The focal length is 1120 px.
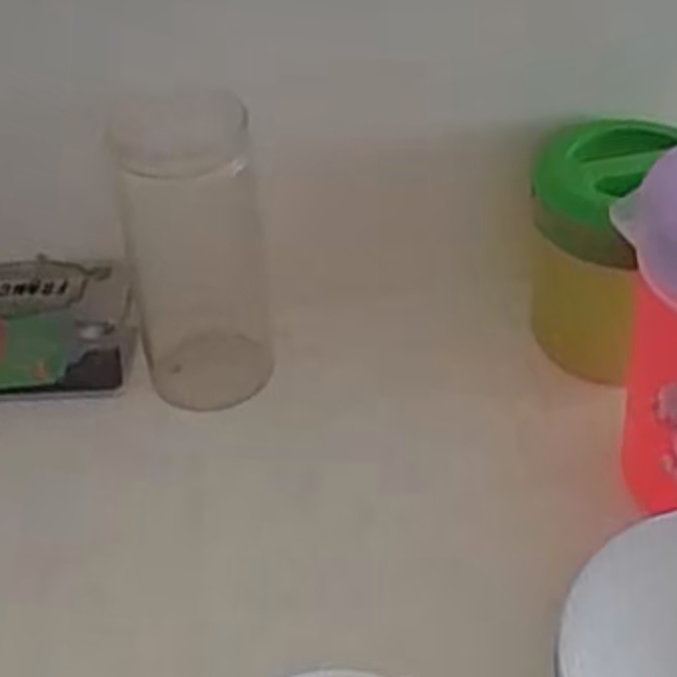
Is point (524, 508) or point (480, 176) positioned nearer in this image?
point (524, 508)

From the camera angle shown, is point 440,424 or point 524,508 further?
point 440,424

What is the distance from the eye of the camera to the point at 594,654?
59.0 centimetres

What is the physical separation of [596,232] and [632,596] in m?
0.235

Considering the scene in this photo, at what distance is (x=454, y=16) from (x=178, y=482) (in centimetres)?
41.9

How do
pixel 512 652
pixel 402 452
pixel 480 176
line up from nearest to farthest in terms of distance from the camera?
pixel 512 652, pixel 402 452, pixel 480 176

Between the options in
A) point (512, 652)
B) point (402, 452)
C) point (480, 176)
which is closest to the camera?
point (512, 652)

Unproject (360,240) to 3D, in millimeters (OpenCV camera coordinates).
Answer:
(18, -78, 891)

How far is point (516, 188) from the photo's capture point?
82.7 cm

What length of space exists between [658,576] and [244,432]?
31.0cm

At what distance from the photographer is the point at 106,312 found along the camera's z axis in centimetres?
82.3

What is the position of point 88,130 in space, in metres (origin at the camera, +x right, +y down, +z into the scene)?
(-0.176, -0.147, 0.795)

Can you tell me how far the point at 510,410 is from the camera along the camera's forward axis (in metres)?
0.801

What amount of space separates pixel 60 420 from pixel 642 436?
0.402 m

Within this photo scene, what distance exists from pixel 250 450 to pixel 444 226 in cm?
22.8

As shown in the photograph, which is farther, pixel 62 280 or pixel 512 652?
pixel 62 280

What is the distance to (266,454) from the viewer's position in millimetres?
781

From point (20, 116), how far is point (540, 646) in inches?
20.29

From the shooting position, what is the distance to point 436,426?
2.660 ft

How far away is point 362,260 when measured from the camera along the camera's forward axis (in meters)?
0.898

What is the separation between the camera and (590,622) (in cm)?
60.3

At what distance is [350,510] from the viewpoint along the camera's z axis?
2.393 feet

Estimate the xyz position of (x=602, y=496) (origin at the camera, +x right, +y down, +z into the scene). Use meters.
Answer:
(0.164, 0.098, 0.701)
